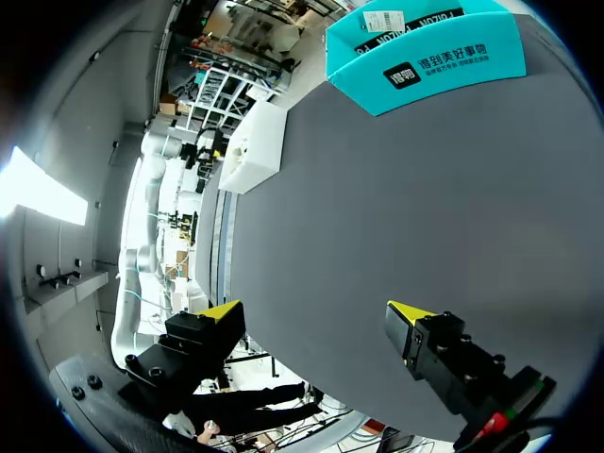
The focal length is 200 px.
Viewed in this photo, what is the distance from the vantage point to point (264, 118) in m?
0.66

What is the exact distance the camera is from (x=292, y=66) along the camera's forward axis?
2702 mm

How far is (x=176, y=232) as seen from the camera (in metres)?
3.57

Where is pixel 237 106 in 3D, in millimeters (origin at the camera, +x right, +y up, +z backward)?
(-1766, 2855, -3570)

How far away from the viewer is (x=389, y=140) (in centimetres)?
36.1

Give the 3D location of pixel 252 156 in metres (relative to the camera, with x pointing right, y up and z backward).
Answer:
(-0.216, 0.262, -0.621)

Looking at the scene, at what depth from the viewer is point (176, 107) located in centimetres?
310.1

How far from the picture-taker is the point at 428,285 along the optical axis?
277 millimetres

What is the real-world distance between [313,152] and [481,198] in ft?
1.52

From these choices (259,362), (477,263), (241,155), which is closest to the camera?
(477,263)

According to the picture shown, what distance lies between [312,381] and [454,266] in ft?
1.54

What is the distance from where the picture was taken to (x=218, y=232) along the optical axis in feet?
4.47

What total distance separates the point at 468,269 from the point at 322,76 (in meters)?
2.71

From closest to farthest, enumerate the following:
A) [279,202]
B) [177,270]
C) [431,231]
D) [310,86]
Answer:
[431,231]
[279,202]
[310,86]
[177,270]

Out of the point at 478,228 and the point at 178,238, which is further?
the point at 178,238

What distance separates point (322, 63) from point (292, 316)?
300.5 centimetres

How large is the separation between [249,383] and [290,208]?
11.778 feet

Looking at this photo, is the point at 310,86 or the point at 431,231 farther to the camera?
the point at 310,86

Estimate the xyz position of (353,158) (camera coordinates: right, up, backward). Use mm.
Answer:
(89, 174, -435)

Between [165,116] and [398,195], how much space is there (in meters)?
5.79

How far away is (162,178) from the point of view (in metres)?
0.67

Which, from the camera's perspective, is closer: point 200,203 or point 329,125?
point 329,125

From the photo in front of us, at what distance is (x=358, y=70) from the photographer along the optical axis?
0.26 m
